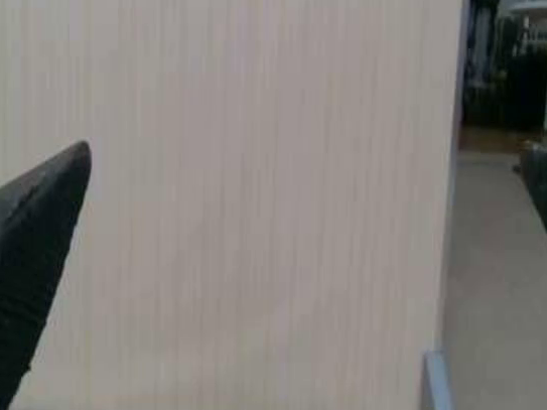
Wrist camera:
The range from the camera to the point at column 281, row 60 is 675 millimeters.
The estimated distance from the point at column 269, row 388 to the point at column 281, row 60 is 393 millimeters.
The vector from the point at column 174, row 331 to the point at column 365, row 89 has a length of 403 millimeters.
In this image, the depth of the point at column 268, row 313 is roughly 771 millimeters.
The image puts the point at column 14, row 72 at a depth of 671 millimeters.
The distance from the point at column 14, row 72 to the point at column 438, row 106 is 604 millimeters.
In camera coordinates, the point at column 174, row 331 has a depth of 776 millimeters.
The depth of the point at column 269, row 388 is 805 millimeters.
